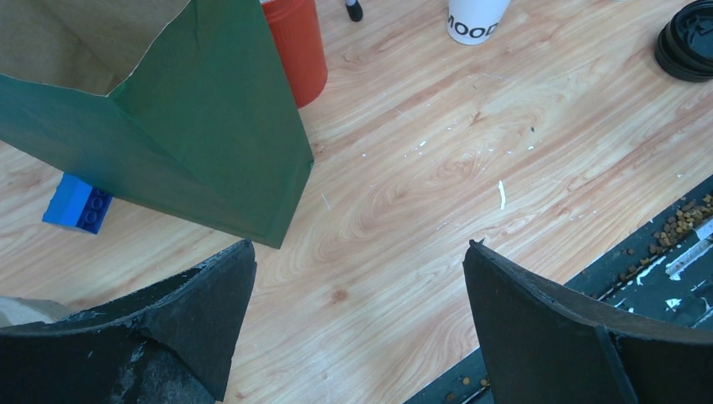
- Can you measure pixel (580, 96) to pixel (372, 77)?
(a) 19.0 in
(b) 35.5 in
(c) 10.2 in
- (c)
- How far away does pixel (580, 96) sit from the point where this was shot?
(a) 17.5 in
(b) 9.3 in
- (a)
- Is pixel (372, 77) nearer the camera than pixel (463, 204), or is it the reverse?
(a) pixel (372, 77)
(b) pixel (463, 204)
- (b)
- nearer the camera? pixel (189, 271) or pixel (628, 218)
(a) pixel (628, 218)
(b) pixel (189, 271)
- (b)
